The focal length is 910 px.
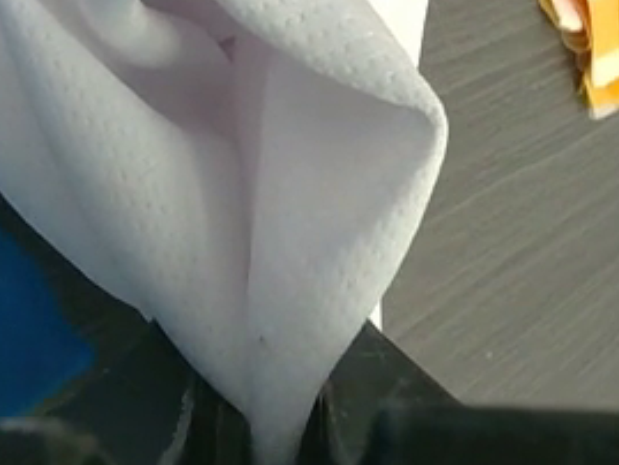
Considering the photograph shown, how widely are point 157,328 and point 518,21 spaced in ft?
0.92

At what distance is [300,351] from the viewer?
0.301 ft

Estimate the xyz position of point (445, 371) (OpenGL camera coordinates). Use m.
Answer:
(0.050, -0.051, -0.344)

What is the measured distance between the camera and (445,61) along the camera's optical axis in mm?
316

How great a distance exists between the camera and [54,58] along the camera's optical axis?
0.10m

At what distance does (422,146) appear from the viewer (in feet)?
0.33

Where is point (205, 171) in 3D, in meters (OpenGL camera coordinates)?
(-0.012, 0.007, -0.103)

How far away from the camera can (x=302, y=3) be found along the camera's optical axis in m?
0.10

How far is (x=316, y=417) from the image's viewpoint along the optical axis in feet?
0.26

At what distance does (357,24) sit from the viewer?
96 mm

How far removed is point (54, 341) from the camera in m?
0.20

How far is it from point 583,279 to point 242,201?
1.106ft

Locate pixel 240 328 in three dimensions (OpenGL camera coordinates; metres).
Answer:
(-0.007, -0.010, -0.096)

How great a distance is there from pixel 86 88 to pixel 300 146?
0.03 m

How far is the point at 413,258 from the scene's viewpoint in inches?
12.58

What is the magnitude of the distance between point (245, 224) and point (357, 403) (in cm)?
3.0
